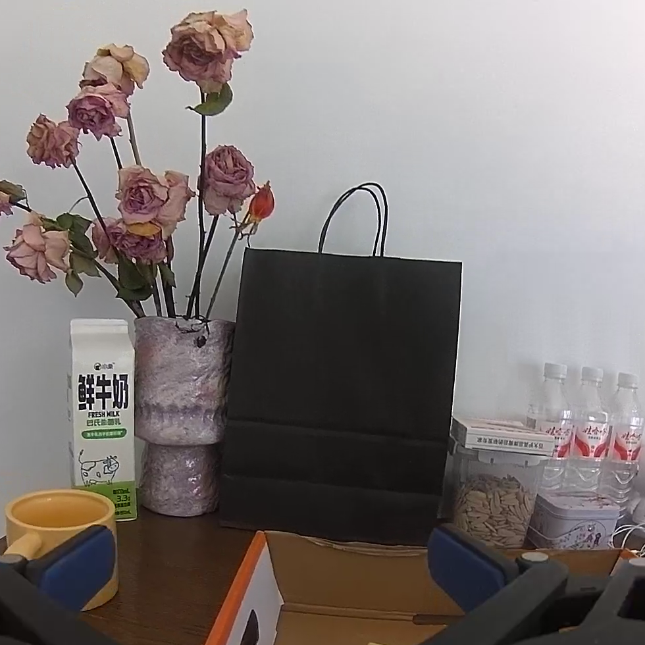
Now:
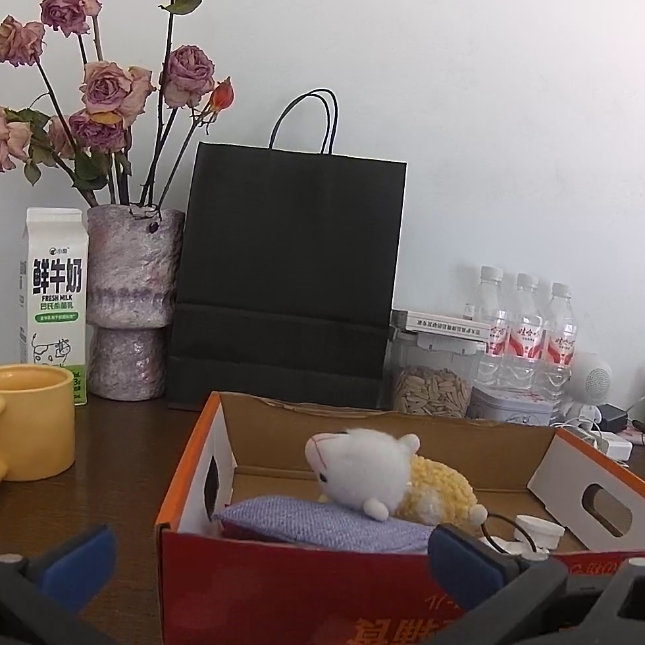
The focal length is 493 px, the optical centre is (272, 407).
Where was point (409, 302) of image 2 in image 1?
[470, 406]
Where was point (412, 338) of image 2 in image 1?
[473, 453]
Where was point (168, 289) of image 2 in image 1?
[218, 404]
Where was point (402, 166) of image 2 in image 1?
[457, 265]
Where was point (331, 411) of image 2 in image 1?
[383, 550]
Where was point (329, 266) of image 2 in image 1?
[384, 379]
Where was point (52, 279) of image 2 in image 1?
[98, 395]
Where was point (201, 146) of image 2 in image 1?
[248, 252]
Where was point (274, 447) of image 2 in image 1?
[323, 585]
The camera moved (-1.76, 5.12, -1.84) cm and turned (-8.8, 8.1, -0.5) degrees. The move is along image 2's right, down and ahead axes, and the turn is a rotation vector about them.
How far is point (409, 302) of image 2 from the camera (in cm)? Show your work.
Match in image 1: (470, 406)
Lens distortion: too large to triangulate
Estimated depth: about 67.3 cm
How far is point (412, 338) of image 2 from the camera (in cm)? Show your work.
Match in image 1: (473, 453)
Lens distortion: too large to triangulate
Estimated depth: about 55.6 cm
